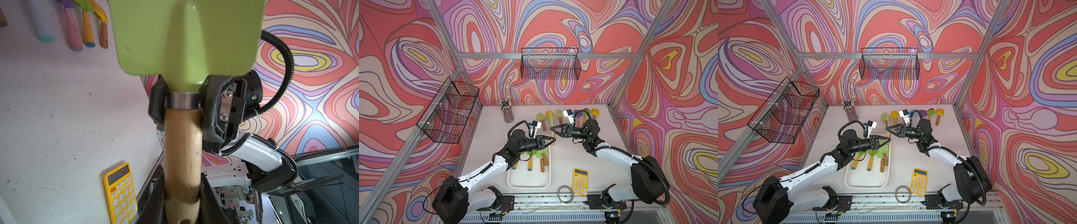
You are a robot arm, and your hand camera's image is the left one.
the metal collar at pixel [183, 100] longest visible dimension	19 millimeters.
